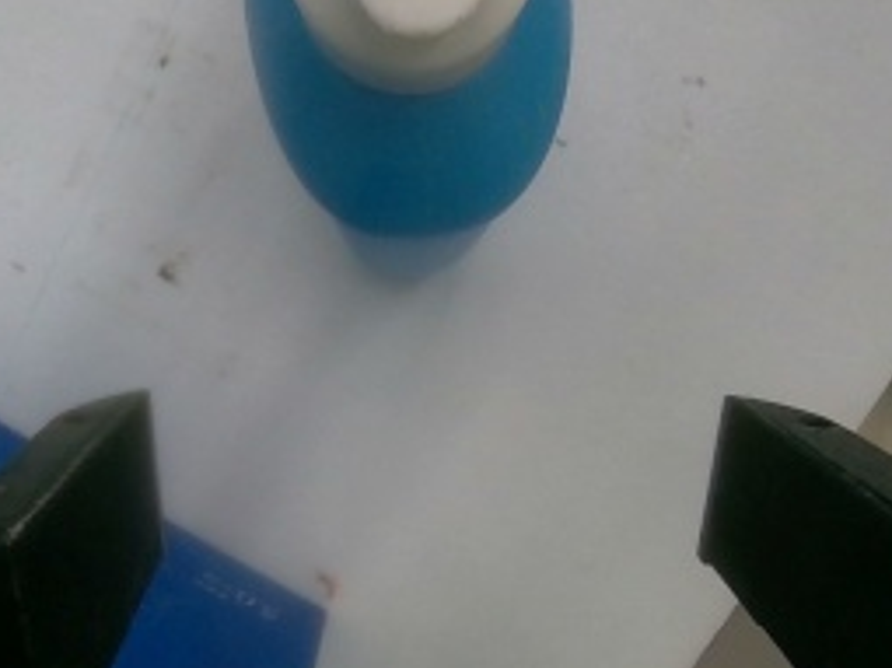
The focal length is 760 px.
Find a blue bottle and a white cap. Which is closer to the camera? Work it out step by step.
Blue bottle: pixel (414, 141), depth ≈ 10.7 cm
White cap: pixel (411, 40), depth ≈ 8.6 cm
Comparison: 8.6 < 10.7
Answer: white cap
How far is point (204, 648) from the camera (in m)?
0.231
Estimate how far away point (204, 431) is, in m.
0.293
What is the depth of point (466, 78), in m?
0.097
